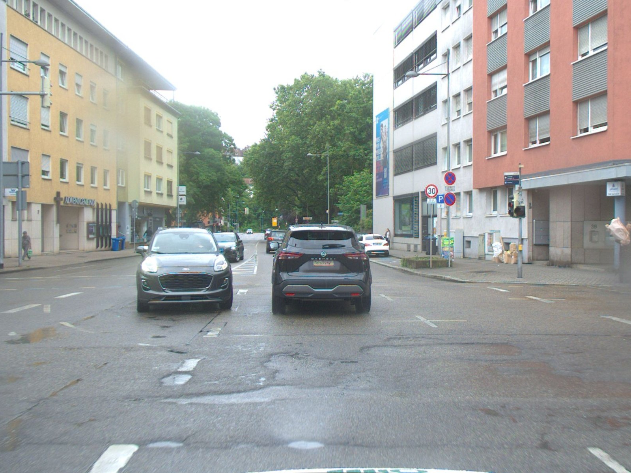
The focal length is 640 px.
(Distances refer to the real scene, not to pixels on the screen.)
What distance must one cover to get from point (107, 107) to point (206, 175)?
28.4 metres

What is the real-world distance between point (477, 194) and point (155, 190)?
34778mm

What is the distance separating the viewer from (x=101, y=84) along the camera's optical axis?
48.7m

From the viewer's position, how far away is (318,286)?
35.0 feet

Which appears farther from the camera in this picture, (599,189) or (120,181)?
(120,181)

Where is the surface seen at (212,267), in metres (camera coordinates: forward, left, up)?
(11.88, 1.90, -0.55)

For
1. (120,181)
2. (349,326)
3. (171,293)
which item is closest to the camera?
(349,326)

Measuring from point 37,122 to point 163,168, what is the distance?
2336cm

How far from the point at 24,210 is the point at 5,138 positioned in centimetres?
457

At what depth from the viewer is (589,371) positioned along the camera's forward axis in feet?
22.4

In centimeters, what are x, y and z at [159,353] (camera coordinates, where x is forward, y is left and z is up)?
(780, 188, -135)

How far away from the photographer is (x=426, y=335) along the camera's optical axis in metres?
9.09

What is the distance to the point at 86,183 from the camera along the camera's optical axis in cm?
4600

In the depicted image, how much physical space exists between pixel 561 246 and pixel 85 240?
109 feet

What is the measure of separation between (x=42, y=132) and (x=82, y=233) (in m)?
8.71

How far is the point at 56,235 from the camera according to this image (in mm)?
41245

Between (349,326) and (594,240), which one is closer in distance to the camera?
(349,326)

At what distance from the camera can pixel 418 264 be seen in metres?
28.1

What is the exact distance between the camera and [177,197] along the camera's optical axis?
221 ft

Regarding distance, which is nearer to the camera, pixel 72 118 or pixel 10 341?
pixel 10 341

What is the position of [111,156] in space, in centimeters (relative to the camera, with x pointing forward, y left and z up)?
(5084, 1603, 600)

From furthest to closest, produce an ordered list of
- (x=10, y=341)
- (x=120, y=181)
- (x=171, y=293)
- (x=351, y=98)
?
1. (x=351, y=98)
2. (x=120, y=181)
3. (x=171, y=293)
4. (x=10, y=341)

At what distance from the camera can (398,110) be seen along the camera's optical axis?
4935 cm
